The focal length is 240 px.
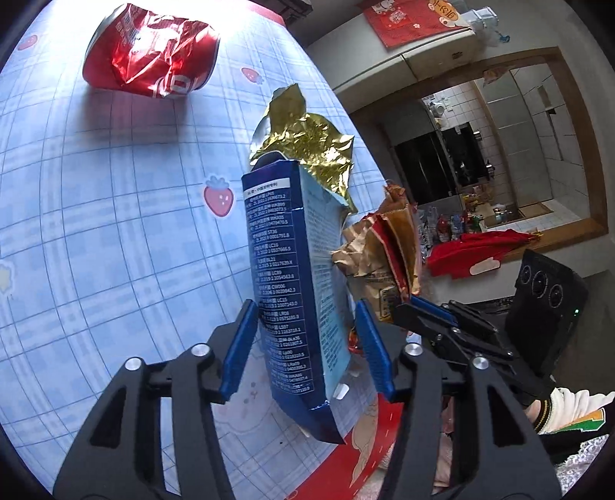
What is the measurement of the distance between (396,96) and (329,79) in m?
0.62

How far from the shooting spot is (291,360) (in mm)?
107

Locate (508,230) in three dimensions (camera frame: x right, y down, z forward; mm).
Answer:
(1675, -140, 1447)

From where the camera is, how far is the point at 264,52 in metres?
0.22

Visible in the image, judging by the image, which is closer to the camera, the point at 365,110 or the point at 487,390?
the point at 487,390

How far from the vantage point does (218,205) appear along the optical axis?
5.98 inches

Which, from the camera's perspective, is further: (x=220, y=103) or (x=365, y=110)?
(x=365, y=110)

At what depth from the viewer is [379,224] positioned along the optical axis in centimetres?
14.6

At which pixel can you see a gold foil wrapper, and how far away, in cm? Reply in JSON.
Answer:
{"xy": [307, 142], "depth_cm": 20.7}

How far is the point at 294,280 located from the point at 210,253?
65mm

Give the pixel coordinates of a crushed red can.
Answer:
(150,50)

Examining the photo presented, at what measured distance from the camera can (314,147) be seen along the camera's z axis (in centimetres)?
21.3

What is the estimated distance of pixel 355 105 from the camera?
5.046ft

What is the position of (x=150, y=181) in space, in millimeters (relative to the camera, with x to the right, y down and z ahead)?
(-95, -40, 116)

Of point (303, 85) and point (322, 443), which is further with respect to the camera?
point (303, 85)

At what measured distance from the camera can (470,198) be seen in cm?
265.9

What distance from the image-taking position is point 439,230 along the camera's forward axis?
8.142 ft

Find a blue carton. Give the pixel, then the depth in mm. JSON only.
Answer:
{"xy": [291, 292], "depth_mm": 108}

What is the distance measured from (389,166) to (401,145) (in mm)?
390

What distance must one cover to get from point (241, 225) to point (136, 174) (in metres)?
0.08
